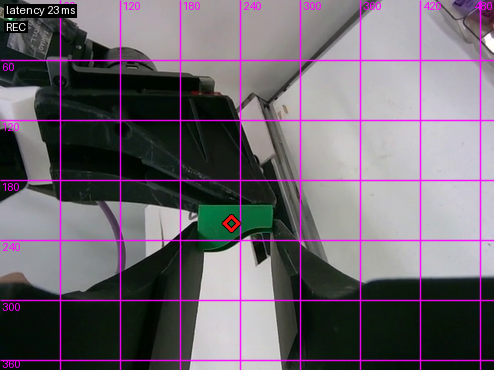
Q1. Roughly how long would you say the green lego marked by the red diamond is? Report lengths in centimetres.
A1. Approximately 3.2 centimetres

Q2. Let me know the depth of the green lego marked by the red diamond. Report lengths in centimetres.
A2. Approximately 13.1 centimetres

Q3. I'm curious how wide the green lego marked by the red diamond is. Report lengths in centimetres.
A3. Approximately 1.6 centimetres

